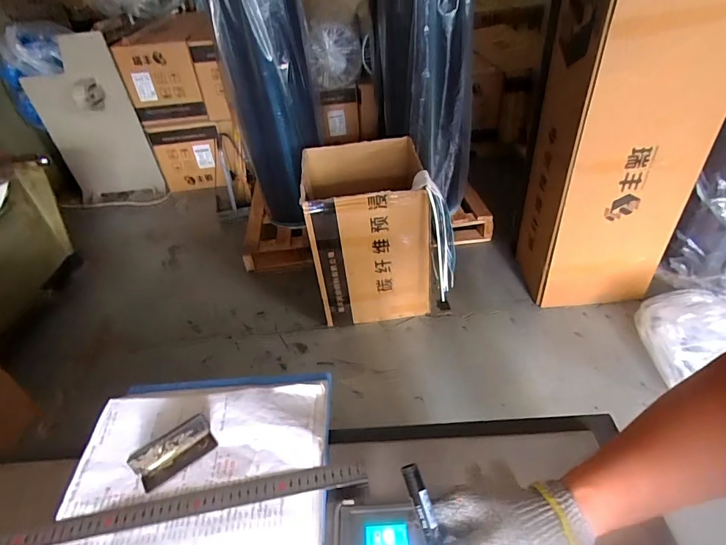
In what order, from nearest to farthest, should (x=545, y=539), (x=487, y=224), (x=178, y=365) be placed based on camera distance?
(x=545, y=539) < (x=178, y=365) < (x=487, y=224)

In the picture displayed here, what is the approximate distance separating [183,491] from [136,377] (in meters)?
1.117

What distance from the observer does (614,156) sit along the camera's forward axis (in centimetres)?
136.9

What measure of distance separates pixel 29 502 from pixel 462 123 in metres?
1.844

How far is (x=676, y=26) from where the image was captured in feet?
4.185

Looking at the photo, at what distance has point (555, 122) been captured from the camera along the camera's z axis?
1.469 m

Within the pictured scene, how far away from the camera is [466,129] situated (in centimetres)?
189.1

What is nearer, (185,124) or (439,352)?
(439,352)

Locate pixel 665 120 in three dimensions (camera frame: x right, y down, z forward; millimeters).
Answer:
(969, -486, 1339)

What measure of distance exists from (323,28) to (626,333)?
6.740ft

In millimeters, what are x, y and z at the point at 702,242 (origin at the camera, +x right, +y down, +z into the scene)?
(1342, -121, 1652)

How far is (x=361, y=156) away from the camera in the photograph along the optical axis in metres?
1.736

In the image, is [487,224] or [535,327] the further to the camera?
[487,224]

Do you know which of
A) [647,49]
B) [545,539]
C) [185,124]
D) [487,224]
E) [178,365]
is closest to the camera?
[545,539]

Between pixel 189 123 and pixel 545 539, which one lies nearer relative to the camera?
pixel 545 539

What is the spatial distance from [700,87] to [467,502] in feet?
5.225

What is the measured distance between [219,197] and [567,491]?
2640 mm

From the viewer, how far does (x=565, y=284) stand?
5.383 feet

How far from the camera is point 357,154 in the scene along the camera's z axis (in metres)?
1.722

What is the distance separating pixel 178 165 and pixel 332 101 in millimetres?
1004

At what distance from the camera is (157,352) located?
1.532 meters

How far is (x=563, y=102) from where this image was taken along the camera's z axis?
55.96 inches

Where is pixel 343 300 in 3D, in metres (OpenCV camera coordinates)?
(-0.075, 0.108, 1.622)
